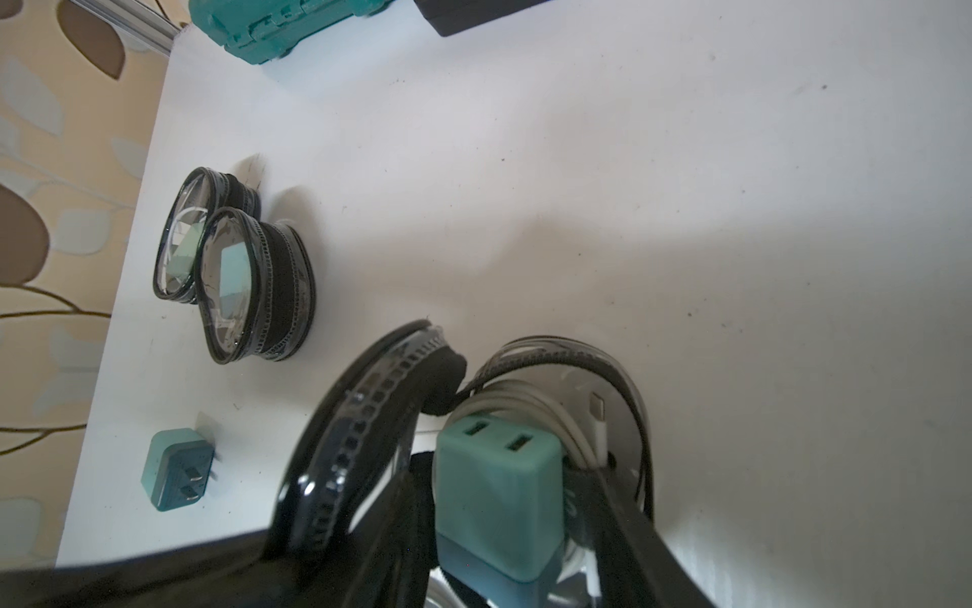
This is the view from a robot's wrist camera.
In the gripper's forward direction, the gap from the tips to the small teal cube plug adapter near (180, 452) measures eleven centimetres.
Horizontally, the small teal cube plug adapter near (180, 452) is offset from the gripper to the left.
